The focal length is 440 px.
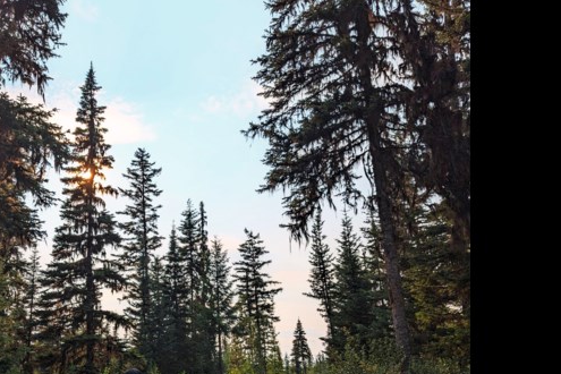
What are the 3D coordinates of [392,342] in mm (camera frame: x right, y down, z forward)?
(3730, 5257, 15149)

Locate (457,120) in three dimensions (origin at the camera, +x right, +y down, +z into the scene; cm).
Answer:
(392, -142, 1135)

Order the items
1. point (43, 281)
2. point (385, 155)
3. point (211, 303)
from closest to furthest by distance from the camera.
point (385, 155), point (43, 281), point (211, 303)

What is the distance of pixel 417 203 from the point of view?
13156 mm

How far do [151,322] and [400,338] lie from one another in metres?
26.0

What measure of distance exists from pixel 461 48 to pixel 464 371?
20.8 ft

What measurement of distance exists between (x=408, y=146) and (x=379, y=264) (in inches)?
579

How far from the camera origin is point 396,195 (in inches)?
522

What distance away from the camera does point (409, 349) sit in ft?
36.4

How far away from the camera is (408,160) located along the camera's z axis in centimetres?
1287

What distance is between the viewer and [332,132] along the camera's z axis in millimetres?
13018

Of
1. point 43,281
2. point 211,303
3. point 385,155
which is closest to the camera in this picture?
point 385,155

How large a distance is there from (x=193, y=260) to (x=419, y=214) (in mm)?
26833

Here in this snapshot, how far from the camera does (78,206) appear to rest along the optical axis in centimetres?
2115

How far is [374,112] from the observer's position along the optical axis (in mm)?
12731

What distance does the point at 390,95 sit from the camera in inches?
514

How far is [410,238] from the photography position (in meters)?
13.8

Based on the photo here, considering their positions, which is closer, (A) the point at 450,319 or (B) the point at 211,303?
(A) the point at 450,319

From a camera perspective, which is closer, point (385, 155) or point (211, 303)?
point (385, 155)

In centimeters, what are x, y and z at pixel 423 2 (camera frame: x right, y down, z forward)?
(269, -353, 1001)

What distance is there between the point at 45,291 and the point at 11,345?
1025cm

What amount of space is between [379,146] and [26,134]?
30.2 feet
